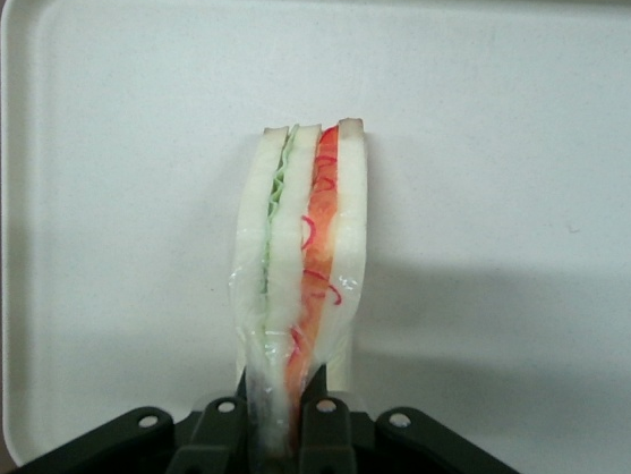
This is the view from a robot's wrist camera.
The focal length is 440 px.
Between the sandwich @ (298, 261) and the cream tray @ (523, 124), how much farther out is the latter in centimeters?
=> 6.2 cm
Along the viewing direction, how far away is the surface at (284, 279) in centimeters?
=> 14.0 cm
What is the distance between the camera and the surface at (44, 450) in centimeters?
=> 24.2 cm
